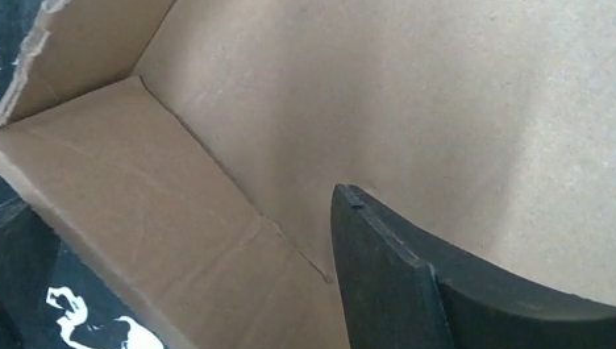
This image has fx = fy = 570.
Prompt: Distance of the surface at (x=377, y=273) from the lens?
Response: 112 mm.

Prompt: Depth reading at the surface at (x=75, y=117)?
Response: 137 mm.

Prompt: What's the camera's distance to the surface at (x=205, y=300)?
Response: 130 mm.

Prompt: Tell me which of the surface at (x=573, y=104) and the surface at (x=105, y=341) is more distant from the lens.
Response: The surface at (x=105, y=341).

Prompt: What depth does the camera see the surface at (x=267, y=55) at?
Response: 159 mm.

